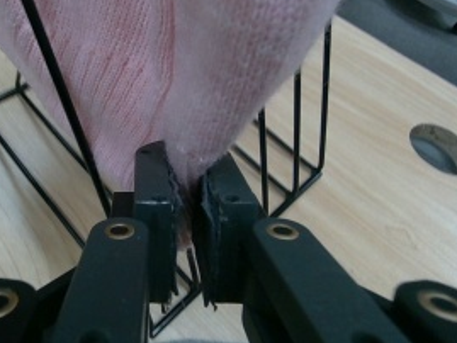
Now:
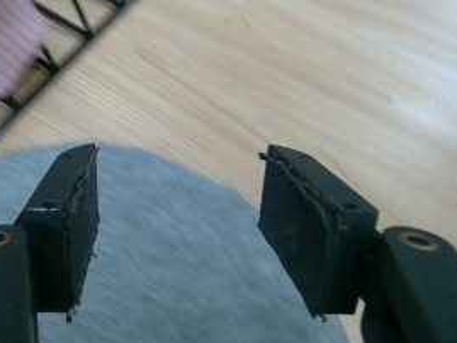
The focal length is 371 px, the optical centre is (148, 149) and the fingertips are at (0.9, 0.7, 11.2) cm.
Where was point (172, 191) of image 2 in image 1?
out of view
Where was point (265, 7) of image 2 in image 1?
[427, 223]
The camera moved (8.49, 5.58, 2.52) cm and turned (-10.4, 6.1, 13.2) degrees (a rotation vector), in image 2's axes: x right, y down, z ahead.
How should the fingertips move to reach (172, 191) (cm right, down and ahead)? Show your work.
Same point in image 1: out of view, so can't triangulate
Estimated depth ≈ 17.4 cm
Right of the camera = (x − centre x) × depth / focal length = (172 − 148) × 17.4 / 371 = 1.1 cm
Down from the camera = (y − centre y) × depth / focal length = (191 − 149) × 17.4 / 371 = 2.0 cm
Offset = (right, down, depth) − fingertips = (1.1, 2.0, 17.4) − (0.9, 0.7, 11.2) = (0.2, 1.3, 6.2) cm
If I closed now, would that point be between the fingertips? no
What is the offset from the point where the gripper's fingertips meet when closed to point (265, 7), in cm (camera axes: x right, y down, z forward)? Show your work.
Same point in image 1: (427, 223)
Lens distortion: small
With the camera's turn undone = (427, 223) rotated by (10.4, -6.1, -13.2) degrees = (370, 96)
Parallax in x = 370 − 265 = 105 px
Pixels from centre = 370 − 148 = 222 px
Depth = (focal length × move right − pixels from centre × move ahead) / parallax = (371 × 8.49 − 222 × 2.52) / 105 = (3149.79 − 559.44) / 105 = 2590.35 / 105 = 24.7 cm
Right of the camera = (x − centre x) × depth / focal length = (265 − 148) × 24.7 / 371 = 7.8 cm
Down from the camera = (y − centre y) × depth / focal length = (7 − 149) × 24.7 / 371 = -9.5 cm
Offset = (right, down, depth) − fingertips = (7.8, -9.5, 24.7) − (0.9, 0.7, 11.2) = (6.9, -10.2, 13.5) cm
If I closed now, would that point be between the fingertips? no
